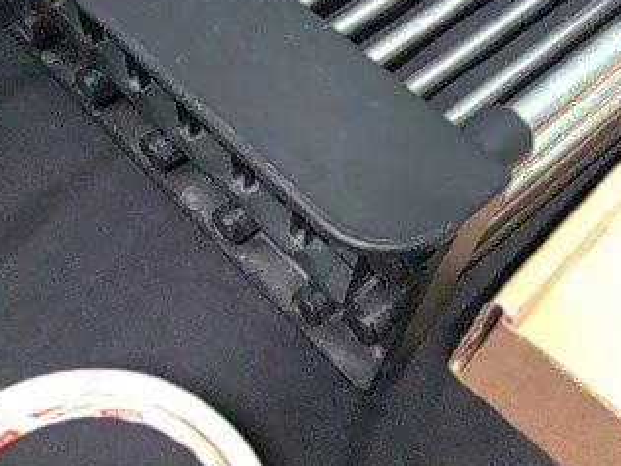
Input: Distance from camera to the spot at pixel [330, 202]: does it exceed 70 millimetres?
Output: Yes.
Input: Estimate how far from the lens the spot at pixel [212, 294] is. In millimetres, please. A rough figure will do. Don't use digits.
Output: Two hundred eleven millimetres.
Input: Could you work out the distance between the spot at pixel [471, 451] and the spot at pixel [153, 290], in millimetres? A rough figure will do. Don't use digits.
Output: Ninety-three millimetres.
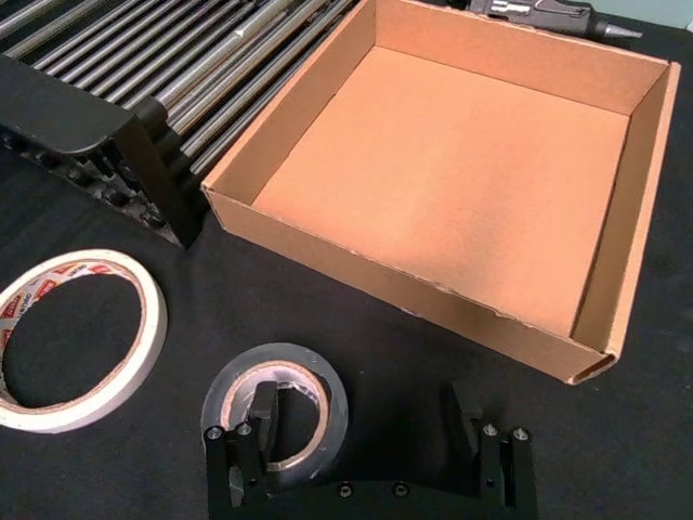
Input: Distance from camera to the spot at pixel [16, 294]: does it exceed 500 millimetres?
Output: No.
Input: Estimate how far from the lens the spot at pixel [43, 317] is. In millimetres, please. A rough figure will do. Don't use digits.
Output: Two hundred twenty-three millimetres.
Input: Could you work out the distance between the spot at pixel [379, 263] and the spot at pixel [43, 317], in millimetres? A rough figure will do. Don't use digits.
Output: One hundred eighty millimetres.
